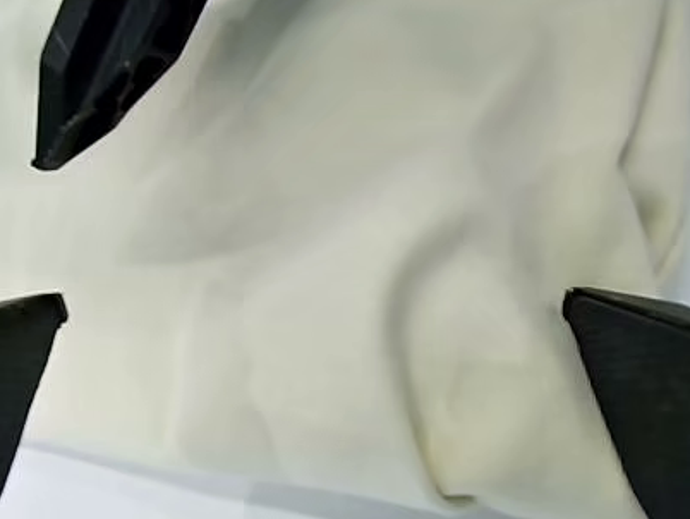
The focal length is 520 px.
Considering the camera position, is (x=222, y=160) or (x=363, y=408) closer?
(x=363, y=408)

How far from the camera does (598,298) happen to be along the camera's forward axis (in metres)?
0.085

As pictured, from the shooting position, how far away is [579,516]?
88mm

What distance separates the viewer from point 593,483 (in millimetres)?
82

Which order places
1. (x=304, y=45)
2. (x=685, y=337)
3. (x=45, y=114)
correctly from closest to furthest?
(x=685, y=337)
(x=45, y=114)
(x=304, y=45)

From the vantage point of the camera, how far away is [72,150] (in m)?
0.134

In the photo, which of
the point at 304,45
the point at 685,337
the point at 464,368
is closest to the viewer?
the point at 685,337

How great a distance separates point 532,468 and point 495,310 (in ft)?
0.095

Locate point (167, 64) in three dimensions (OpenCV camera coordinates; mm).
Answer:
(-43, -47, 132)

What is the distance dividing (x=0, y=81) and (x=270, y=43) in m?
0.156

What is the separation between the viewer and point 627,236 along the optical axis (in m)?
0.109

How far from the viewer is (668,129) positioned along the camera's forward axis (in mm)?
121

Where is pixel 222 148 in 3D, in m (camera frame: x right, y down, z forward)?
(-0.040, -0.035, 0.172)

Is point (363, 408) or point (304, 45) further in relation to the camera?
point (304, 45)

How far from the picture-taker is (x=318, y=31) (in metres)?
0.177

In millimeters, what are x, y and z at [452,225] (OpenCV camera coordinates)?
(22, -7, 108)

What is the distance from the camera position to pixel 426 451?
9.8cm

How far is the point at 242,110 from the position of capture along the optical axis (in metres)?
0.176

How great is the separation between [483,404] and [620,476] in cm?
2.4

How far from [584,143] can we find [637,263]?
0.099 feet

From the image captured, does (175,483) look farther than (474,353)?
Yes

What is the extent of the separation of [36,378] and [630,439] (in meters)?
0.099
